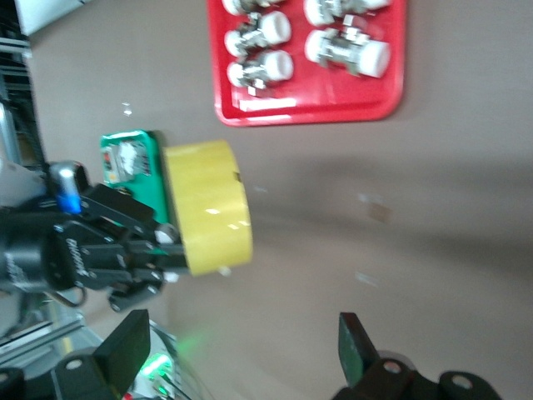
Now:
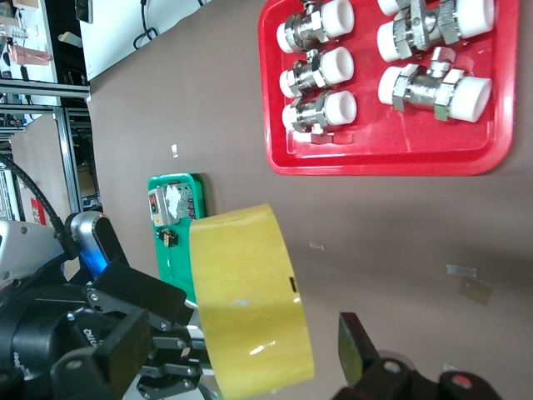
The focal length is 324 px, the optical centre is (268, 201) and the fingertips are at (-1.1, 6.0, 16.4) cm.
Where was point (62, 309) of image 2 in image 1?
[50, 222]
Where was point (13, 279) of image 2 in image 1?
[3, 206]
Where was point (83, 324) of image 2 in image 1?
[70, 233]
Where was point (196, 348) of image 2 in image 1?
[160, 254]
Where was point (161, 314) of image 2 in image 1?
[137, 219]
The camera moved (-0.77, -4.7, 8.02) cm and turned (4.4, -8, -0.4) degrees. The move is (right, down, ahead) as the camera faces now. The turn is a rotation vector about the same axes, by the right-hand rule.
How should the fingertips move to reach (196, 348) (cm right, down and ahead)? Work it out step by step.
Match in image 1: (160, 254)
Lens distortion: small
Without the rotation = (160, 254) rotated by (-4.4, 8, 0.4) degrees = (207, 277)
Parallax in y = 277 - 348 = -71 px
Pixels from centre = 277 - 201 = 76 px
Depth = (focal length * move down - pixels from centre * move ahead) / parallax = (324 * (-4.7) - 76 * 8.02) / (-71) = (-1522.8 - 609.52) / (-71) = -2132.32 / (-71) = 30.0 cm
Right of the camera: about -6.8 cm
Down from the camera: about 13.8 cm
Offset = (right, down, depth) - fingertips = (-6.8, 13.8, 30.0) - (-1.1, 6.0, 16.4) = (-5.7, 7.8, 13.6) cm
Between the fingers? no
